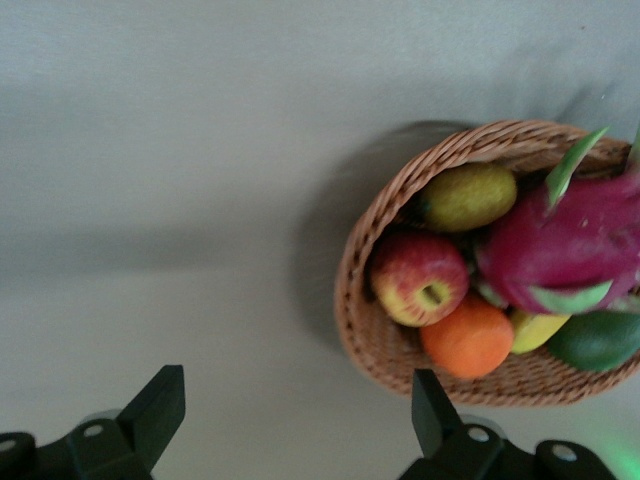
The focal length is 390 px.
By how much does the camera's distance to the surface at [266, 435] exceed its distance to the surface at [169, 266] (centimeters)? Digits only. 9.4
Can you tell if the surface at [78, 201] is more than 10 cm away from the camera? (Y/N) Y
What's the distance from my viewpoint to the surface at [85, 174] (centimeters)? Digits only. 27.2
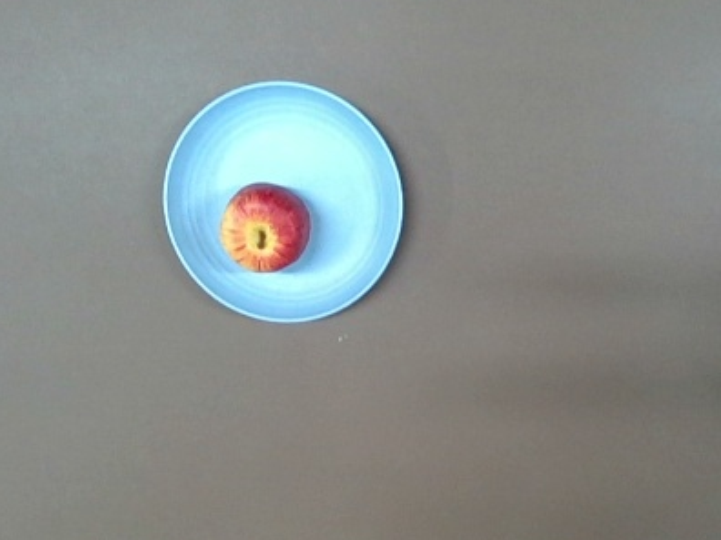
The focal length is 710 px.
Can you tell if the surface at [465, 206] is more than 100 cm away from the camera? (Y/N) N
What's the distance from my viewpoint to the surface at [527, 348] (centimeters)? Digits only. 63.2
